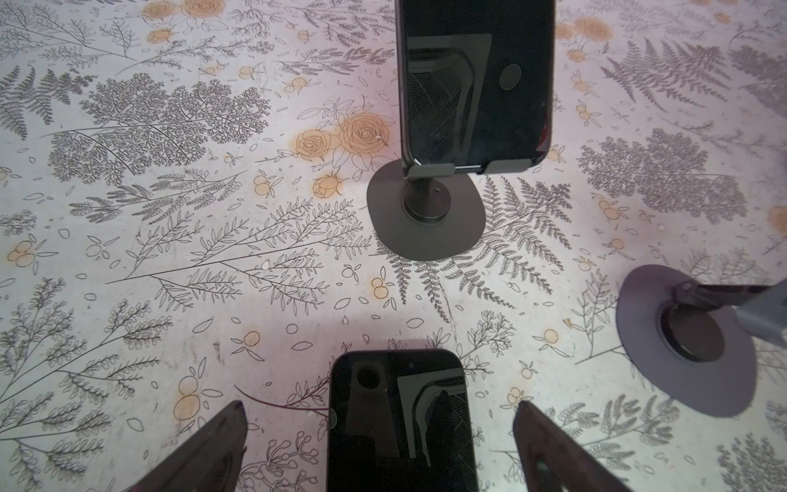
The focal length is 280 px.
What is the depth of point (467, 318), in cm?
16.3
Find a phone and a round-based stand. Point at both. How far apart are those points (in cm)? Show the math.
Phone: at (400, 434), depth: about 13.6 cm
Round-based stand: at (427, 216), depth: about 18.2 cm
Gap in the image plane: about 10.9 cm
Depth gap = 18.2 - 13.6 = 4.6 cm
Distance = sqrt(gap in the image plane^2 + depth gap^2) = sqrt(10.9^2 + 4.6^2) = 11.8 cm
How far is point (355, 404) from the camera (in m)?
0.140
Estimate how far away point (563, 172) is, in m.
0.208
